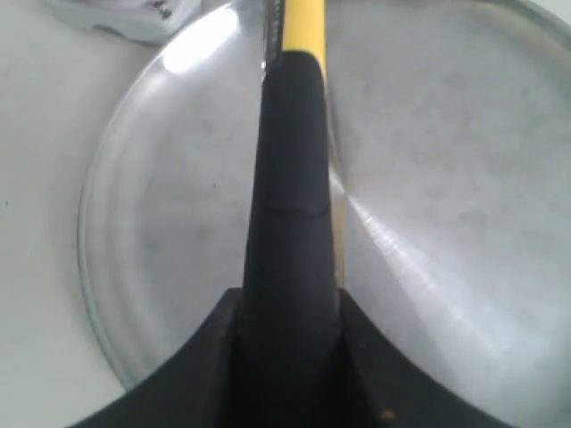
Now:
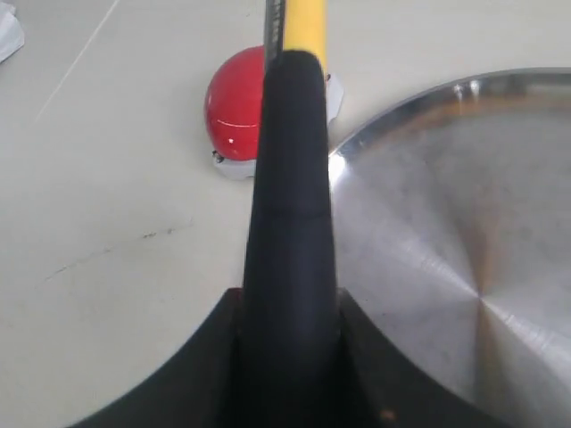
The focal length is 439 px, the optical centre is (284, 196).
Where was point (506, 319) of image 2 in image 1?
[366, 218]
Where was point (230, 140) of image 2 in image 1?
out of view
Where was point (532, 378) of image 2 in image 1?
[379, 274]
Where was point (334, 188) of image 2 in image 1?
[207, 58]
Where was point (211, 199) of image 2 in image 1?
[42, 45]
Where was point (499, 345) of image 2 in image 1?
[354, 242]
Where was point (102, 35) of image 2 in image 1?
out of view
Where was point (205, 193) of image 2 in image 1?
[34, 36]
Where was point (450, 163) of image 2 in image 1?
[339, 55]
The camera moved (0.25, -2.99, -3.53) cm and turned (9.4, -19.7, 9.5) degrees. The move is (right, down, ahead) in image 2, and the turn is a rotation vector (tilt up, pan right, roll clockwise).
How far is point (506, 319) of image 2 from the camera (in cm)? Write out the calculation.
In image 1: (366, 218)
Lens distortion: small
With the camera's turn undone = (366, 218) rotated by (-9.4, 19.7, -9.5) degrees = (554, 270)
Parallax in y = 270 - 319 = -49 px
Pixels from centre = 270 - 196 = 74 px
Depth = (focal length * move down - pixels from centre * move ahead) / parallax = (439 * (-2.99) - 74 * (-3.53)) / (-49) = (-1312.61 - (-261.22)) / (-49) = -1051.39 / (-49) = 21.5 cm
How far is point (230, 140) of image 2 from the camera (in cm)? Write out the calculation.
In image 1: out of view, so can't triangulate
Depth ~ 31.2 cm
